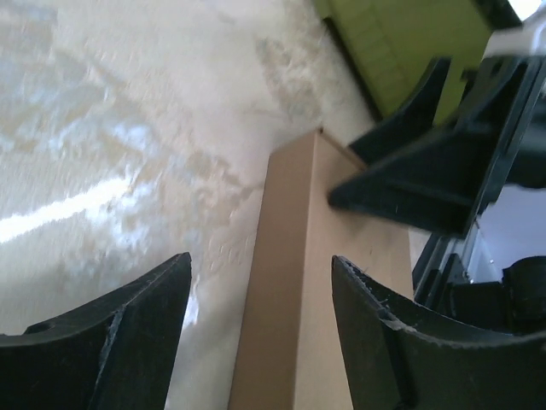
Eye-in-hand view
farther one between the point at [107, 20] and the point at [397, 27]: The point at [397, 27]
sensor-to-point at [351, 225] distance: 8.9 in
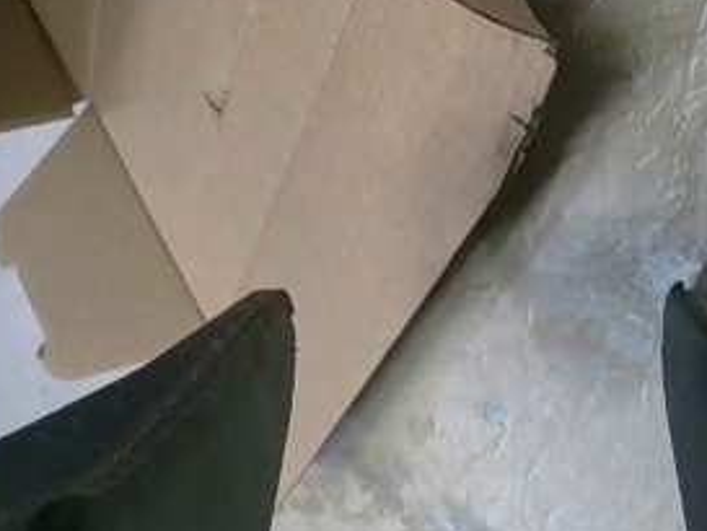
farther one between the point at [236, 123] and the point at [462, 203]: The point at [236, 123]
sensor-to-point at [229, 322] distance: 5.1 in
